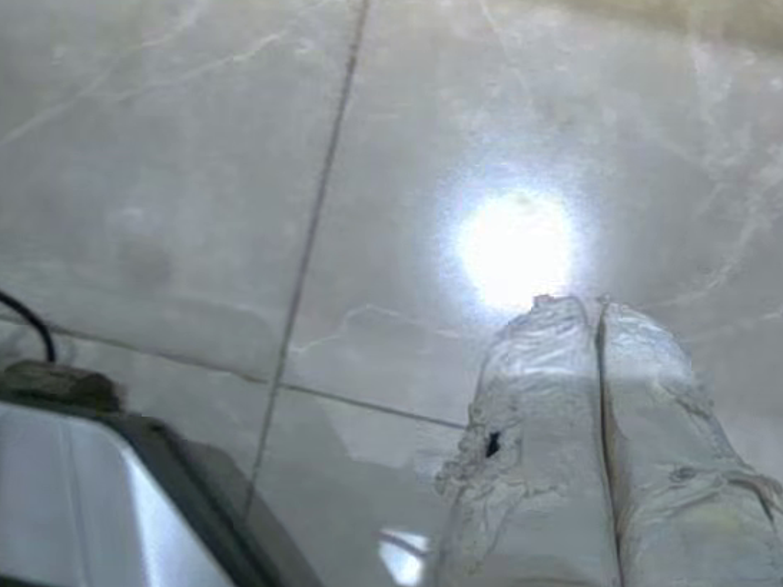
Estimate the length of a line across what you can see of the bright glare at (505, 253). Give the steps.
Actual size ≈ 8.7 cm
Edge pixels: (461, 262), (571, 240)
Apparent size = sqrt((571 - 461)^2 + (262 - 240)^2) = 112 px
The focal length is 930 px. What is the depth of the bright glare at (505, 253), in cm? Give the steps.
Distance = focal length * actual size / apparent size = 930 * 8.7 / 112 = 72.2 cm
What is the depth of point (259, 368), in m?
0.708
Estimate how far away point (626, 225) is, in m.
0.711
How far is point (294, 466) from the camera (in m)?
0.712
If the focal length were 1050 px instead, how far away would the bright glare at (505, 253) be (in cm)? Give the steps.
Distance = focal length * actual size / apparent size = 1050 * 8.7 / 112 = 81.6 cm
